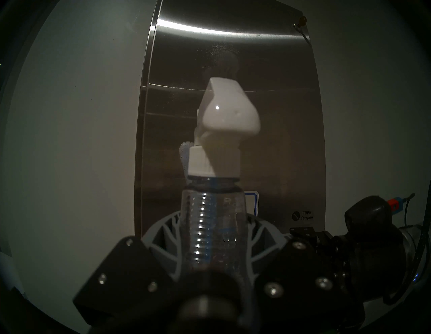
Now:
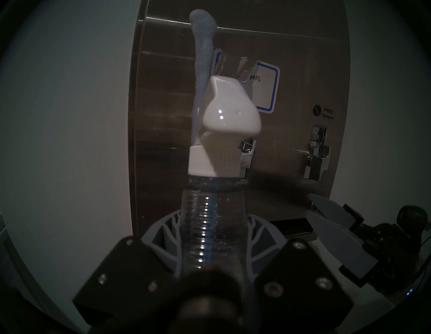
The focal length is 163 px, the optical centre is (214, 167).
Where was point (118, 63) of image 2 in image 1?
[125, 205]
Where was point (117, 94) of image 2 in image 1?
[126, 230]
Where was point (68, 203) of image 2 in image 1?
hidden
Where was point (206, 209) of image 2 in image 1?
moved
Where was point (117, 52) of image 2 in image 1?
[123, 195]
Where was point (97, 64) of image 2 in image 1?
[106, 205]
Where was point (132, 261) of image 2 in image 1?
on the gripper
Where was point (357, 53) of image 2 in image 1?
[336, 132]
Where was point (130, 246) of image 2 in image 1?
on the gripper
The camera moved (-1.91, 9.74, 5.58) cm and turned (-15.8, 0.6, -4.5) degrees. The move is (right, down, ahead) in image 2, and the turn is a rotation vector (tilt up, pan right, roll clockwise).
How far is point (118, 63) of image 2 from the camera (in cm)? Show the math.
Match in image 1: (125, 205)
Lens distortion: too large to triangulate
Depth by eye: about 15.9 cm
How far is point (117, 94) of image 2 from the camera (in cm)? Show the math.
Match in image 1: (126, 230)
Lens distortion: too large to triangulate
Depth by eye: about 16.8 cm
